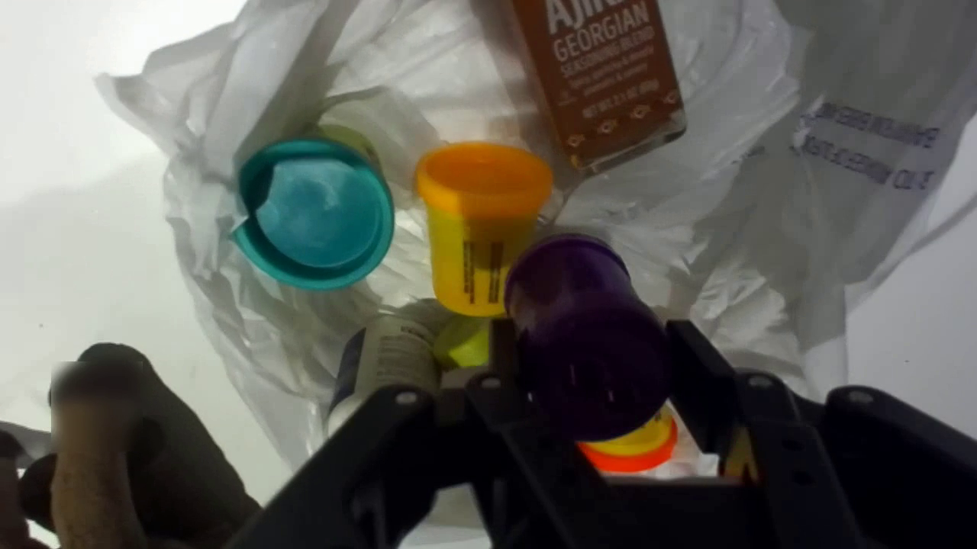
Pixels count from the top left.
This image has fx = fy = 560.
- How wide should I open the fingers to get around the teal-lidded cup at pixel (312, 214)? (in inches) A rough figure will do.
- 2 in wide.
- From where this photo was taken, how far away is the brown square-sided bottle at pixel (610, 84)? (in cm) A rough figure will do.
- Estimated at 18 cm.
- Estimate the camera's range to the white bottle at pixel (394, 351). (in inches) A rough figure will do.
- Around 9 in.
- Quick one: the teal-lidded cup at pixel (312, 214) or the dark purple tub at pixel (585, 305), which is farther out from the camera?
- the teal-lidded cup
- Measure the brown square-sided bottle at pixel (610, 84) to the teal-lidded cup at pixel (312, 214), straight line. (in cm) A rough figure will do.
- Close to 10 cm.
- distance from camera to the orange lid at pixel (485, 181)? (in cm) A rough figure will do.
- I'd say 20 cm.
